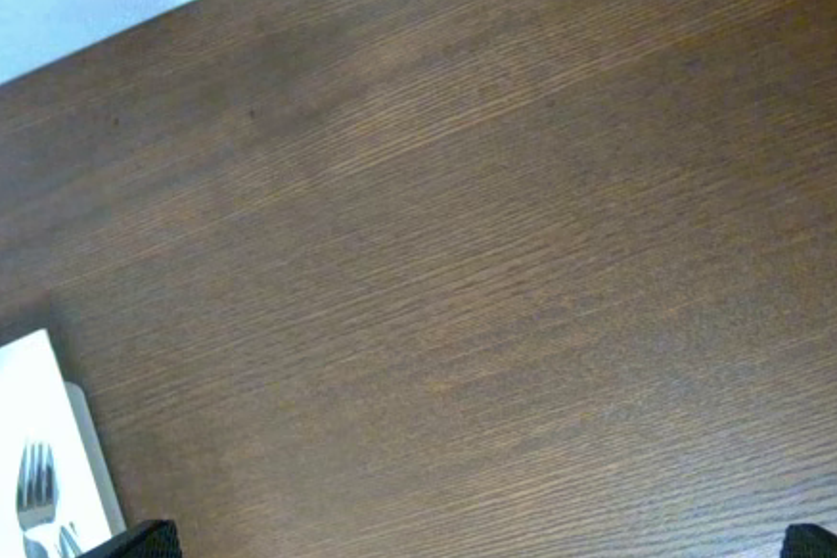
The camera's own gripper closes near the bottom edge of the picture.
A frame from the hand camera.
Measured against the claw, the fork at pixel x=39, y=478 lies left.
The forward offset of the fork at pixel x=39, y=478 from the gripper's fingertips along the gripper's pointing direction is 8.6 inches.
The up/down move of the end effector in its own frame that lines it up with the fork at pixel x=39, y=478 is 6.3 inches down.
